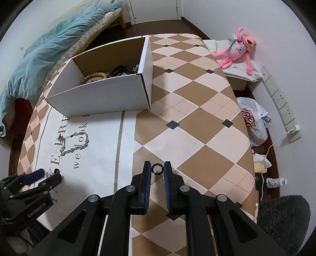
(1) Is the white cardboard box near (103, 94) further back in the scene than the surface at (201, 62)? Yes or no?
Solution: no
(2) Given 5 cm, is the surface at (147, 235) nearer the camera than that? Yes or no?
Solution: no
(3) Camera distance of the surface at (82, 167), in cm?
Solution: approx. 15.9 cm
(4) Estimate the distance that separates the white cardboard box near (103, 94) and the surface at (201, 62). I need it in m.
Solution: approx. 0.214 m
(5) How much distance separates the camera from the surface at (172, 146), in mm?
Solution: approx. 158 mm
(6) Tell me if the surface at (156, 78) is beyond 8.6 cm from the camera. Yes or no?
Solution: yes
